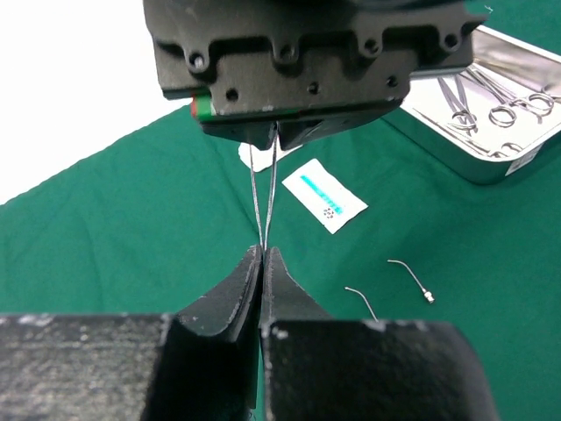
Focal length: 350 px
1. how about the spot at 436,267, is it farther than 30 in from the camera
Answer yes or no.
No.
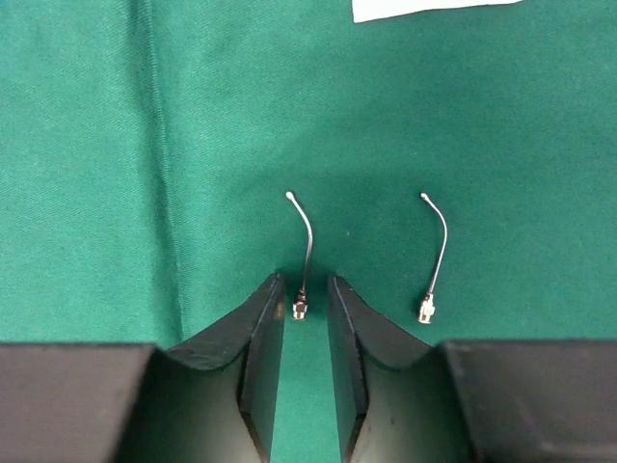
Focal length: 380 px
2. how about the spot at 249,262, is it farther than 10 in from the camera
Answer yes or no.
No.
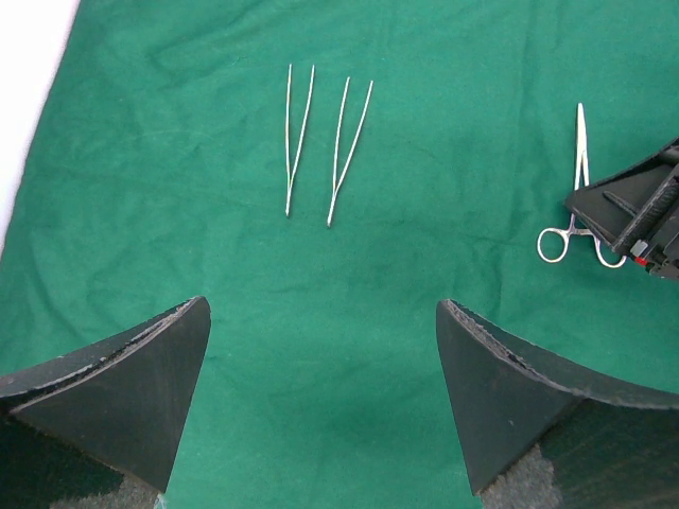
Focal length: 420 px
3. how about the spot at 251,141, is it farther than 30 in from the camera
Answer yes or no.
No.
